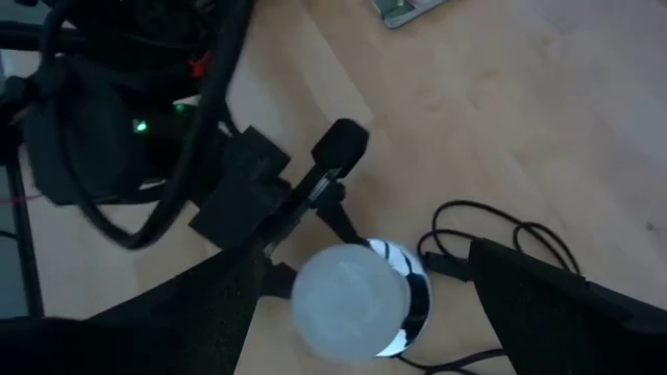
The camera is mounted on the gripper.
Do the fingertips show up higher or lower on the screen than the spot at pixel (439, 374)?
Higher.
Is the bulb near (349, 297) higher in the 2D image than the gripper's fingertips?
No.
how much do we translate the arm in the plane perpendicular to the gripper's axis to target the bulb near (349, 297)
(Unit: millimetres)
3 mm to the left, then 54 mm down.
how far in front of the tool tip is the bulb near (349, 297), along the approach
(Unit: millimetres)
~43 mm.
